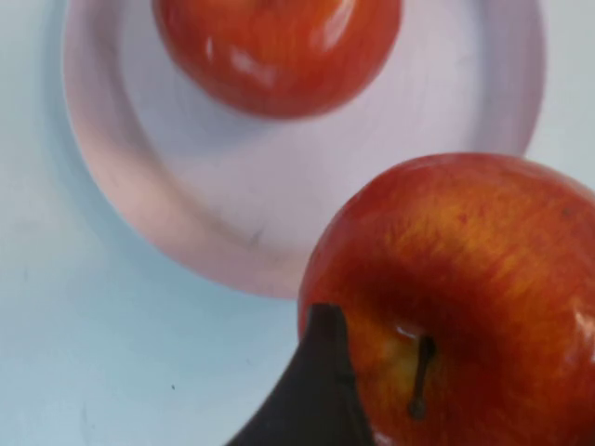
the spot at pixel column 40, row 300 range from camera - 27.8 centimeters
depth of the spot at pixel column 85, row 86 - 24.3 centimeters
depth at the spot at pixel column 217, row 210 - 25.1 centimeters
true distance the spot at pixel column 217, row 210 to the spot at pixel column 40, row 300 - 10.4 centimeters
